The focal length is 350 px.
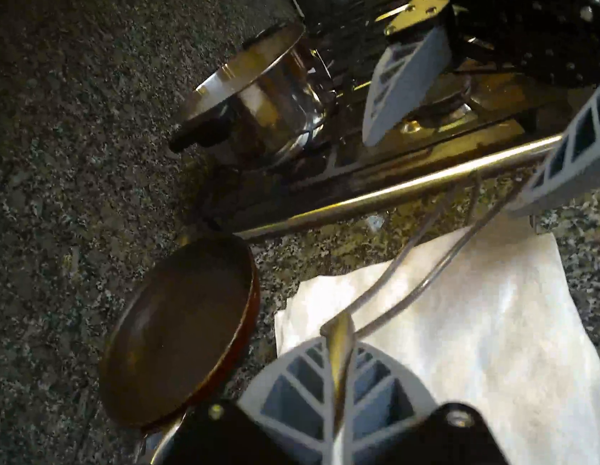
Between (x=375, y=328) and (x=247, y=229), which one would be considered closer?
(x=375, y=328)

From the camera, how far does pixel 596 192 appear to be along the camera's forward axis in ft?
0.713

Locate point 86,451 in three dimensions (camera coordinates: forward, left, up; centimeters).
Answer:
(34.6, 24.2, -23.9)

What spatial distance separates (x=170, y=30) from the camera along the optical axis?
645 mm

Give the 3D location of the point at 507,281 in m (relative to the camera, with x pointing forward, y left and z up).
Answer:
(0.166, -0.107, -0.025)

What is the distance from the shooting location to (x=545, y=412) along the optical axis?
0.398 ft

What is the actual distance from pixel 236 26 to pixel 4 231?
72.2 centimetres

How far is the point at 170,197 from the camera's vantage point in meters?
0.566

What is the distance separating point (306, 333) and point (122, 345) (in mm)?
256

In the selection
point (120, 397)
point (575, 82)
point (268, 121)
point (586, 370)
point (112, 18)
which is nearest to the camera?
point (586, 370)

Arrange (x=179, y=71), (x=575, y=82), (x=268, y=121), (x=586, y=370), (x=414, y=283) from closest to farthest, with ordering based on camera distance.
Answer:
(x=586, y=370) < (x=575, y=82) < (x=414, y=283) < (x=268, y=121) < (x=179, y=71)

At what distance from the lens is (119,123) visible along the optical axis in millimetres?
515

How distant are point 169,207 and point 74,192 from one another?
0.481 ft

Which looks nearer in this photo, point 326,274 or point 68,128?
point 326,274

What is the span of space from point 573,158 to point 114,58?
2.043 ft

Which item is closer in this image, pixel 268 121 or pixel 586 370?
pixel 586 370

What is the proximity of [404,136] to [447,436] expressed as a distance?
33.6cm

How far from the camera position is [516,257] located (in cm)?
17.0

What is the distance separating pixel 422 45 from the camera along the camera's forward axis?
0.576 ft

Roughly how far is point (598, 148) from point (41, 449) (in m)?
0.514

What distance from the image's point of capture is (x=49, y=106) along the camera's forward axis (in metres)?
0.425

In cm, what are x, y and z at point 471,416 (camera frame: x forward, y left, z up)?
(6.8, -3.7, -4.0)

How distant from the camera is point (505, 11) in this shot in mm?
152
